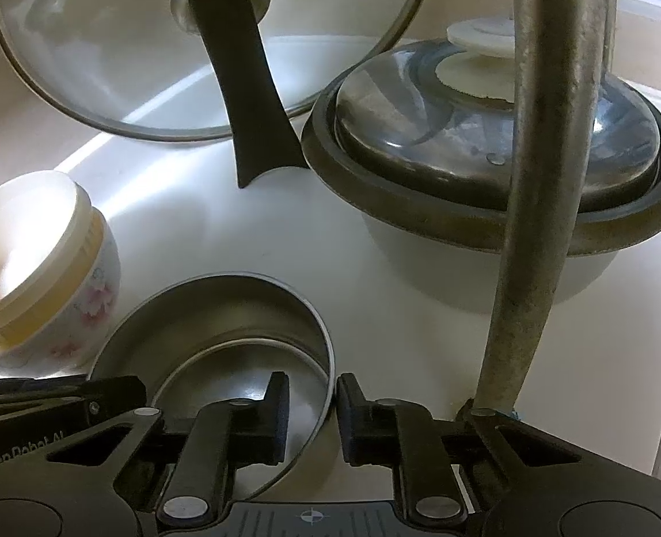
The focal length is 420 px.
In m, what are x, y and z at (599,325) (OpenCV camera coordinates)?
(0.150, 0.031, 0.204)

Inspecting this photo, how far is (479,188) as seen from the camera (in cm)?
14.9

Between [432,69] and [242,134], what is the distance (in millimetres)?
161

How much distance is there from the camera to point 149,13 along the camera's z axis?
344mm

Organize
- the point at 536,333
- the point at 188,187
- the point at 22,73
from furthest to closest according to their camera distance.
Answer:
the point at 188,187 > the point at 22,73 > the point at 536,333

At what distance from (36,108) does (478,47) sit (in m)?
0.341

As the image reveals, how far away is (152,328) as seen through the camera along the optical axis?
0.584 feet

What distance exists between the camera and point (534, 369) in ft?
0.645

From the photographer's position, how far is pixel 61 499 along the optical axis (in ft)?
0.161

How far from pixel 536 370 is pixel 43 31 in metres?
0.424

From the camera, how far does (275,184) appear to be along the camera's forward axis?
339 millimetres

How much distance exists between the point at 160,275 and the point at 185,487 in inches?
9.92

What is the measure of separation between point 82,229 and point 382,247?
0.570 feet

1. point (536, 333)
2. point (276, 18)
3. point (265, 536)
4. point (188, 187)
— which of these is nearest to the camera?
point (265, 536)

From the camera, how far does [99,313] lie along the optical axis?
0.691 ft

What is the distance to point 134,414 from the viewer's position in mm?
85

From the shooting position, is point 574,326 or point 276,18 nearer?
point 574,326

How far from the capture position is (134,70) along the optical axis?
0.358 meters

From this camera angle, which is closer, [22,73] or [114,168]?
[22,73]

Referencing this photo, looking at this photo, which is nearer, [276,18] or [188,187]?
[188,187]

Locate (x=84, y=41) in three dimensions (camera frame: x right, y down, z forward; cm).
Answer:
(-21.6, -20.6, 30.1)

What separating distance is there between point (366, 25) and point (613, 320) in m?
0.344

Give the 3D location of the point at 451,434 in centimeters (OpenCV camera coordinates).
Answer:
(2.6, 3.5, 8.5)
